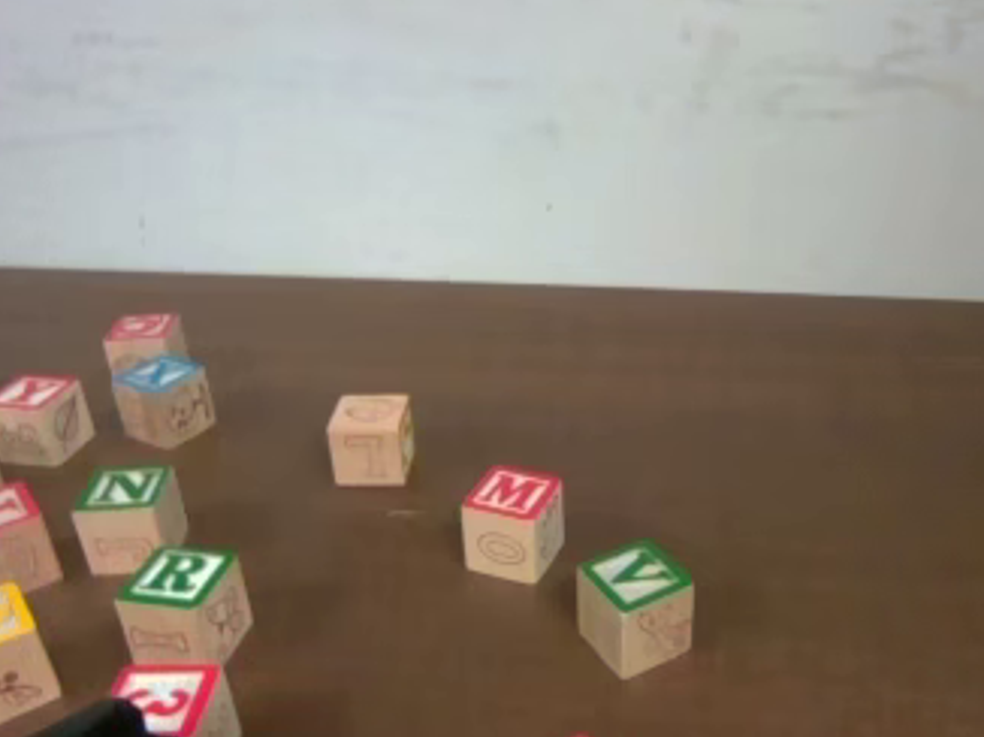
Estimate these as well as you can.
[request] If a person described the red-faced cube seen at (34, 415) as being to the left of the green-faced cube seen at (632, 584) here, did they get it right? Answer in JSON.
[reply] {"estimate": "yes"}
[request] If the red-faced cube seen at (34, 415) were nudged slightly to the right in the image, would the gap between it and the green-faced cube seen at (632, 584) in the photo shrink? Answer in JSON.
[reply] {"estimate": "yes"}
[request] Viewed upside down, would the red-faced cube seen at (34, 415) look higher in the photo than the green-faced cube seen at (632, 584)? Answer in JSON.
[reply] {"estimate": "no"}
